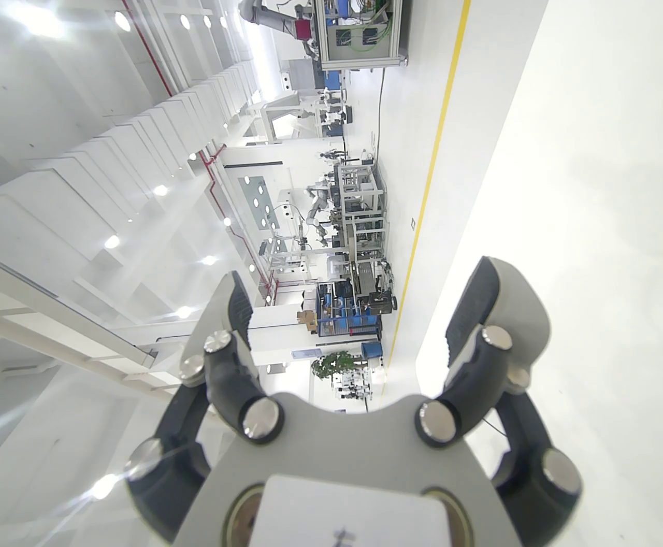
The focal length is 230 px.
Query: What's nearer the camera in this picture, pixel 283,44 or pixel 82,230?
Result: pixel 82,230
Query: What's nearer the camera in this picture, pixel 564,306 or pixel 507,76?
Result: pixel 564,306
Query: What's nearer the camera in this picture, pixel 466,152 or pixel 78,244?
Result: pixel 466,152
